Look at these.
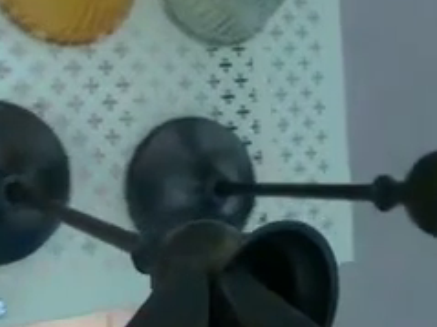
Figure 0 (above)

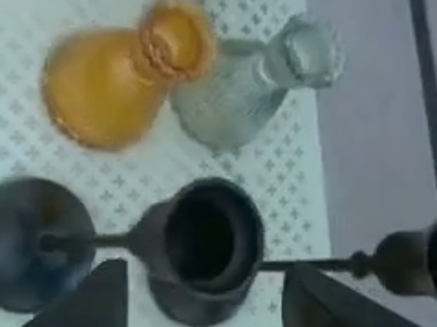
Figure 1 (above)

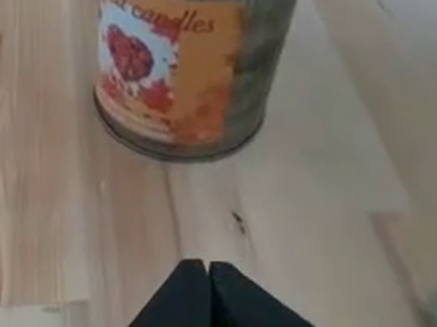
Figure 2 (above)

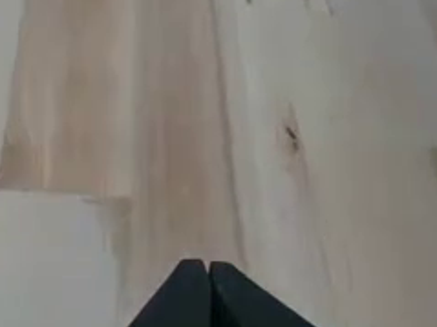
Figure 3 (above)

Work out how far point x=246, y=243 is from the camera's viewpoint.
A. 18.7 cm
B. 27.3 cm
A
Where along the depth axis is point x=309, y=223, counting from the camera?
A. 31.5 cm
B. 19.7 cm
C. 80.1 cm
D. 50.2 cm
B
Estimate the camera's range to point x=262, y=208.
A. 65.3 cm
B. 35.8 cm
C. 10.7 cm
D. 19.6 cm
D
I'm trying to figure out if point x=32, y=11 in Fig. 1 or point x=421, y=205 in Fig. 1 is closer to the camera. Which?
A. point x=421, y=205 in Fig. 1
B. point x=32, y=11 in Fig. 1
B
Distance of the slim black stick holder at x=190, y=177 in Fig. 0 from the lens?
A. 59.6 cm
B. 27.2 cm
B
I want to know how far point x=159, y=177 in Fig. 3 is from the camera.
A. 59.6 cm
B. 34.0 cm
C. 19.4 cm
C
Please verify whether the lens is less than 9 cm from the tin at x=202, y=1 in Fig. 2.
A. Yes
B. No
B
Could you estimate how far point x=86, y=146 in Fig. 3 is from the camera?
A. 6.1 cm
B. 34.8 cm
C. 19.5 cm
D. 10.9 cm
C
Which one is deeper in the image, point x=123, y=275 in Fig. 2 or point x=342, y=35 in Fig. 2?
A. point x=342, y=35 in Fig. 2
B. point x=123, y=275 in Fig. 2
A
